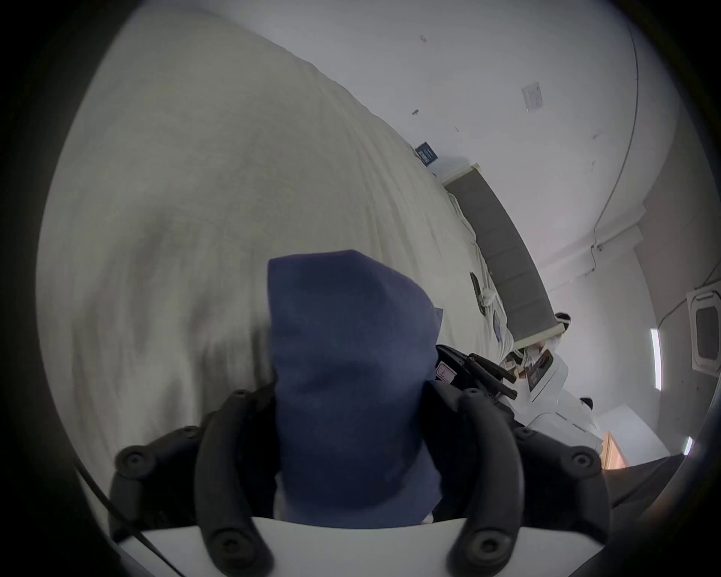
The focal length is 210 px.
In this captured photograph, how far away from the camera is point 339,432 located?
72 mm

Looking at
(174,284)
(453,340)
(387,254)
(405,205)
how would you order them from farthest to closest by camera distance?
(405,205), (453,340), (387,254), (174,284)

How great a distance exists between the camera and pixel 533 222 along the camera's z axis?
212.7 cm

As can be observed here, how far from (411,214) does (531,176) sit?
197.0 cm

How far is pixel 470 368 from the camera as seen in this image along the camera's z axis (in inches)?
7.04

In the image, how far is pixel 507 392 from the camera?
145 mm

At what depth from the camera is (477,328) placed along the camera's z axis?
1.669 feet

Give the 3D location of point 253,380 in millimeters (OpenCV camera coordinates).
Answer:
(-53, 45, 90)

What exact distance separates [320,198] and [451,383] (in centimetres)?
21.9

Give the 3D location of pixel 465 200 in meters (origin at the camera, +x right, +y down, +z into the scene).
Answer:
(0.678, -0.582, 1.207)

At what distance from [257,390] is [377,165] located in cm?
39.8

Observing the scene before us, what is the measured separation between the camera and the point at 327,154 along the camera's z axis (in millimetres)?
226

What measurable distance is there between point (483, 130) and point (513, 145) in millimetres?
348

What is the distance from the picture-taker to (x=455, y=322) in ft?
1.195

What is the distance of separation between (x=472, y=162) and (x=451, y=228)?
993 mm

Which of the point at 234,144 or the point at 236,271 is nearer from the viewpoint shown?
the point at 236,271

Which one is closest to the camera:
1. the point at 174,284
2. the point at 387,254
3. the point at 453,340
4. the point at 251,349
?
the point at 174,284

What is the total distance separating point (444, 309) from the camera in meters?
0.332

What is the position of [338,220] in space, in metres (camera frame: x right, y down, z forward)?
(-0.021, -0.065, 0.193)

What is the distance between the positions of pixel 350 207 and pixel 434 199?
0.628m

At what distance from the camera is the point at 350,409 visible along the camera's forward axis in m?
0.075

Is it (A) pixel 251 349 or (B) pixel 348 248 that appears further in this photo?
(B) pixel 348 248

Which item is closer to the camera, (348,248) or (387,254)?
(348,248)
